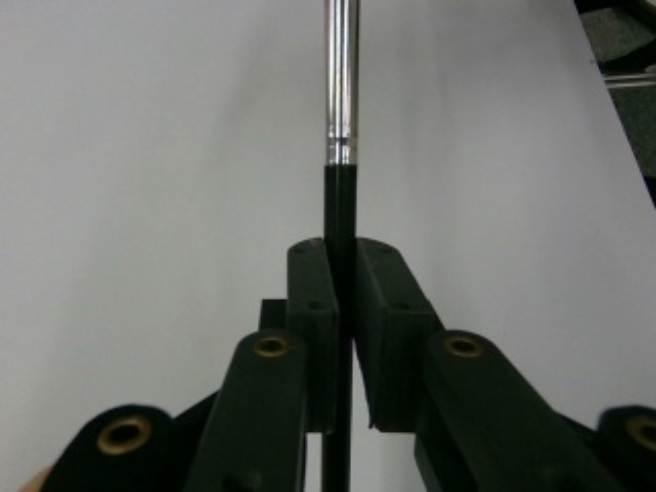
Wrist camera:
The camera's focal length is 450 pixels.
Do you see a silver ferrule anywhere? yes
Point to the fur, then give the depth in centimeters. This photo doesn't show any fur.
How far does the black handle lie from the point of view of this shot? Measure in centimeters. approximately 10.2 centimeters
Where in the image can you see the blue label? I can't find the blue label in this picture.
